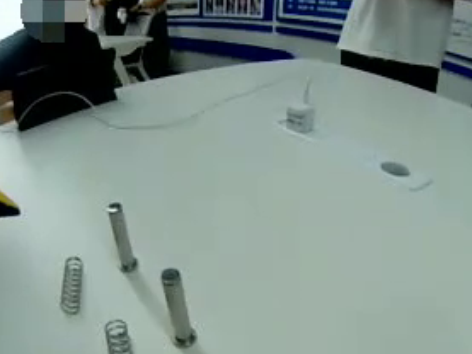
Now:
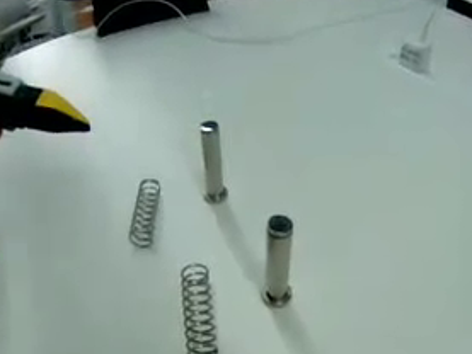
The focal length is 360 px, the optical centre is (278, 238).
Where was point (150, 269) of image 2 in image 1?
[79, 330]
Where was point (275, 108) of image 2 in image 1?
[175, 184]
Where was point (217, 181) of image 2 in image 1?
[127, 253]
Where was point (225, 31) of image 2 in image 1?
[130, 118]
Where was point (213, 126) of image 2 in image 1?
[118, 207]
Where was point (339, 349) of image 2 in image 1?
out of view
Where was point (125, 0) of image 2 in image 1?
[41, 95]
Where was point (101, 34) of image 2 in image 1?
[22, 128]
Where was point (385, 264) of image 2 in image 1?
[275, 300]
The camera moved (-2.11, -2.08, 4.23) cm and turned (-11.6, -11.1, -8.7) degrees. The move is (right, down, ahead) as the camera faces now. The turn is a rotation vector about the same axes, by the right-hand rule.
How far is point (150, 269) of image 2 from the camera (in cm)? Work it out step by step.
Match in image 1: (79, 330)
Lens distortion: too large to triangulate
Depth by eye ≈ 20.8 cm
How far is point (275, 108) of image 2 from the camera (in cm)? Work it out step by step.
Match in image 1: (175, 184)
Lens distortion: too large to triangulate
Depth by eye ≈ 33.6 cm
